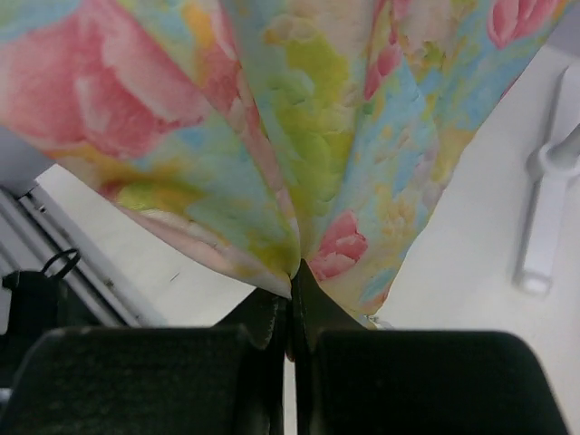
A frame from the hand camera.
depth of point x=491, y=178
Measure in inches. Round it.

19 inches.

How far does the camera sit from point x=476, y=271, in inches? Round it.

16 inches.

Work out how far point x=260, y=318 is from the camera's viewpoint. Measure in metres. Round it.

0.09 metres.

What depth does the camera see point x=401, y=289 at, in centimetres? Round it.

41 centimetres.

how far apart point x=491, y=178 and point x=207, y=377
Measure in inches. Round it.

20 inches.

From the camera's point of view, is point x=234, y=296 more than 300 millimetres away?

Yes.

